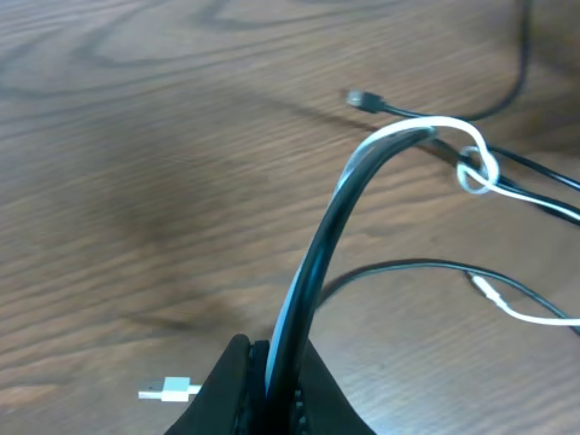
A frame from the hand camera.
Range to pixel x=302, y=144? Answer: 12.8 in
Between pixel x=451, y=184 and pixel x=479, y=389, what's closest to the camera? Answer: pixel x=479, y=389
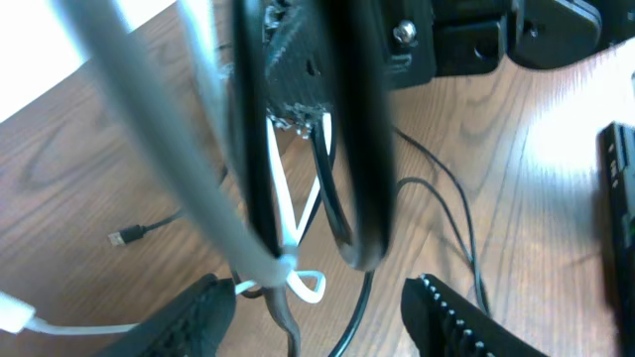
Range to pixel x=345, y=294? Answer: 12.6 in
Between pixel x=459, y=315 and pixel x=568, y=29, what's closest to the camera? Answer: pixel x=459, y=315
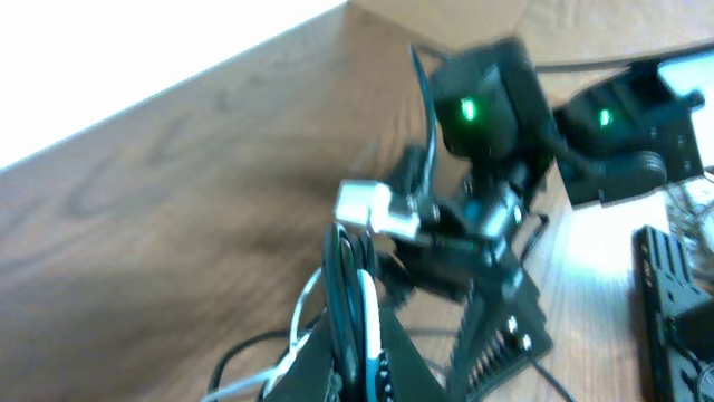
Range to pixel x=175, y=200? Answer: 16.4 in
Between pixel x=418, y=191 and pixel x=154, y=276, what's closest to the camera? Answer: pixel x=418, y=191
